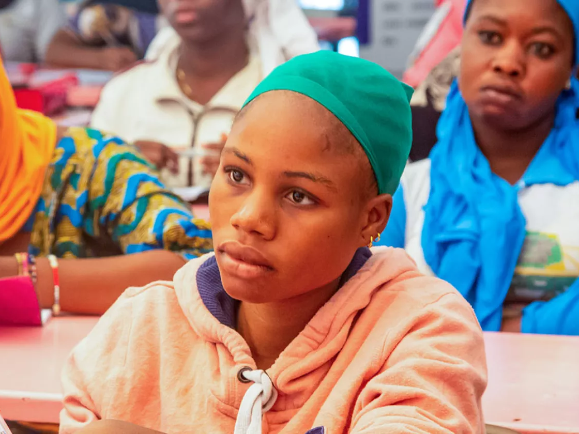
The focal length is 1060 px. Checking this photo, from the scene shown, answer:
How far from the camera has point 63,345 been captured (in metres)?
1.79

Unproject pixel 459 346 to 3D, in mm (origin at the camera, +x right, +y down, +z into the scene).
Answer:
(179, 137, 1113)

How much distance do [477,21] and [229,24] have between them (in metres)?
1.50

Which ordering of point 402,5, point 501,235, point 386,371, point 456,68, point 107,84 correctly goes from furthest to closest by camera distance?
1. point 402,5
2. point 107,84
3. point 456,68
4. point 501,235
5. point 386,371

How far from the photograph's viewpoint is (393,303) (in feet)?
3.86

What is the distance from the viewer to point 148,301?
1254 mm

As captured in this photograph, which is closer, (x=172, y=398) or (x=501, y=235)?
(x=172, y=398)

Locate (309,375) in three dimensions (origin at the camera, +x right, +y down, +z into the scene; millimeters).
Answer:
(23, 175, 1167)

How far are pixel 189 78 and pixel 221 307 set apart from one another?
248 cm

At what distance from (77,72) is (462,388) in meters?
4.55

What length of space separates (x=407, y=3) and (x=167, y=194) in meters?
3.35

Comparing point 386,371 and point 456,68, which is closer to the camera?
point 386,371

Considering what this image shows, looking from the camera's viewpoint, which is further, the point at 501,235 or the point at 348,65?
the point at 501,235

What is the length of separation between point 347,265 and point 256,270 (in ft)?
0.42

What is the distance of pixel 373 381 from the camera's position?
3.59ft

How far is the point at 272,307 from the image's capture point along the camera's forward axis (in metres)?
1.21

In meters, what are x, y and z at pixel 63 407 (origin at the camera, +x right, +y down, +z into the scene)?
(-0.29, 0.25, 1.36)

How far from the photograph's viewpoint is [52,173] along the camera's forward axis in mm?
2202

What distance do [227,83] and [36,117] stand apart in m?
1.33

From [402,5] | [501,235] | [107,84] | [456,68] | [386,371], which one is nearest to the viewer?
[386,371]

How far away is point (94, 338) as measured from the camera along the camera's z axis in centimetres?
126

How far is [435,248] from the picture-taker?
2314mm

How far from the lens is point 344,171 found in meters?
1.12
